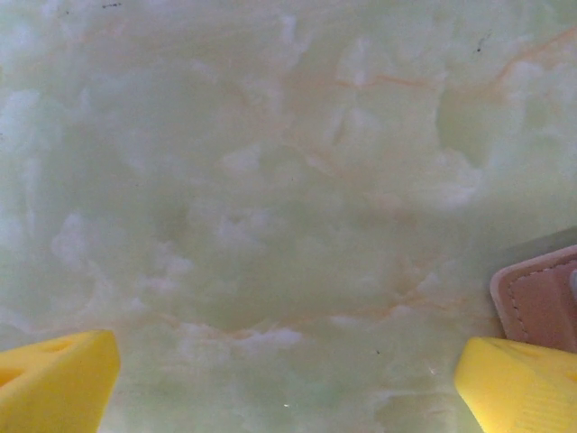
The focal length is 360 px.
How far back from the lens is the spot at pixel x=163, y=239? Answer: Roughly 3.9 inches.
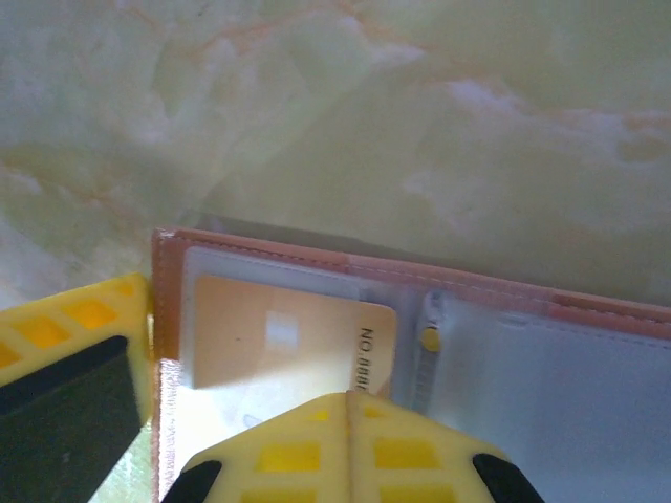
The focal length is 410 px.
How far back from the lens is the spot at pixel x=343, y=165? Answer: Roughly 3.9 inches.
